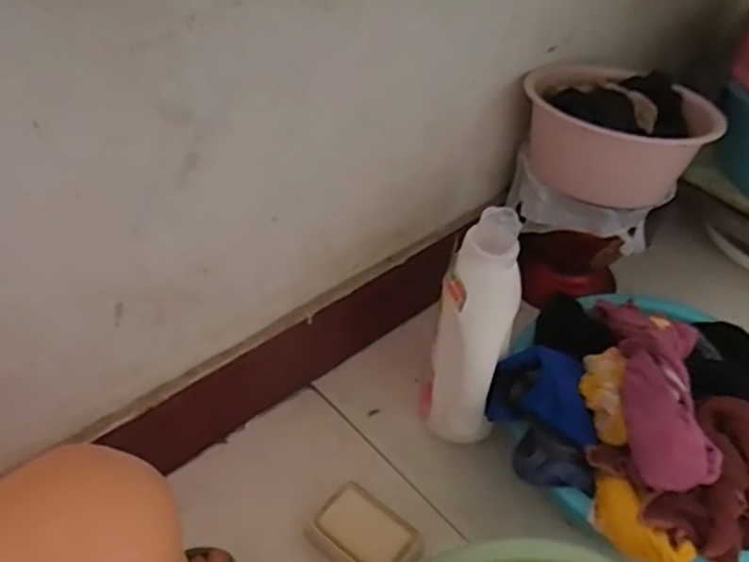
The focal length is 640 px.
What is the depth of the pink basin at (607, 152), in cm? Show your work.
Opposite edges: (525, 76), (723, 135)
Actual size ≈ 28.7 cm
Size in the image = sqrt((723 - 525)^2 + (135 - 76)^2) = 207 px
Distance = focal length * actual size / size in the image = 640 * 28.7 / 207 = 88.7 cm
